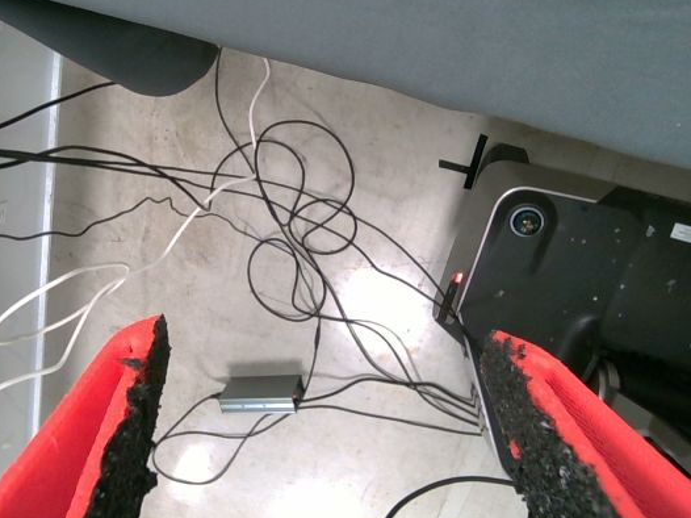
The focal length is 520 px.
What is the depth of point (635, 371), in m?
0.813
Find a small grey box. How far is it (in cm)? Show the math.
Pixel: (251, 393)
Edges: (219, 396), (302, 393)
Size in pixels = √((302 − 219)² + (396 − 393)²) = 83 px
Physical size ≈ 23.0 cm
Distance = focal length × physical size ÷ size in pixels = 520 × 23.0 ÷ 83 = 144.1 cm
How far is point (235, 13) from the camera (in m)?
0.247
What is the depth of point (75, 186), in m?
1.422
